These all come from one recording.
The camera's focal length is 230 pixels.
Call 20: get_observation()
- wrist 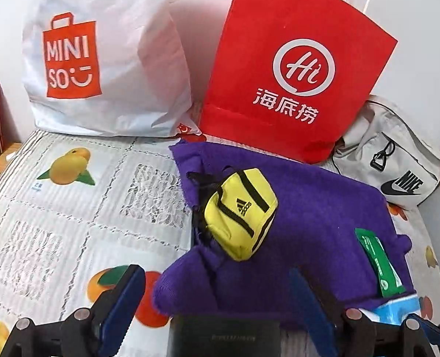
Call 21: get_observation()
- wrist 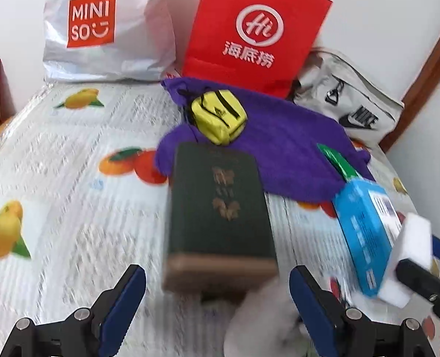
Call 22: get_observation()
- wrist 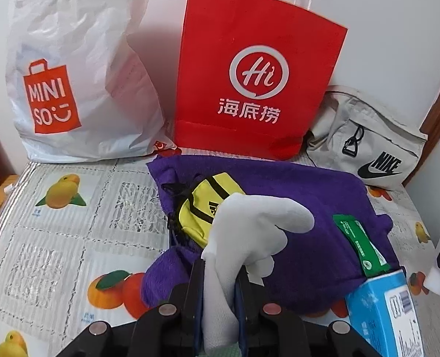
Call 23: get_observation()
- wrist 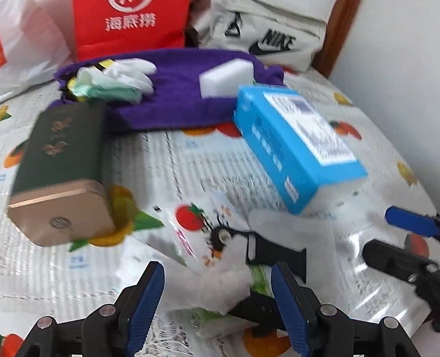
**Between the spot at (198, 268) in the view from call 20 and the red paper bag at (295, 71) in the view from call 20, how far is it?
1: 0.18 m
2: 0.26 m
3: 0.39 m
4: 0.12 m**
2

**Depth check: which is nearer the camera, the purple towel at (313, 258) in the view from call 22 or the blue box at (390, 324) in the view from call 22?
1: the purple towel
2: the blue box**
2

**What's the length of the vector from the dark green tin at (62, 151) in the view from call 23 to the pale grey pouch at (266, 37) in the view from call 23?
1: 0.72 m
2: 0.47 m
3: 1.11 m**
2

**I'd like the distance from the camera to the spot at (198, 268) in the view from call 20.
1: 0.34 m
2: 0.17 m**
2

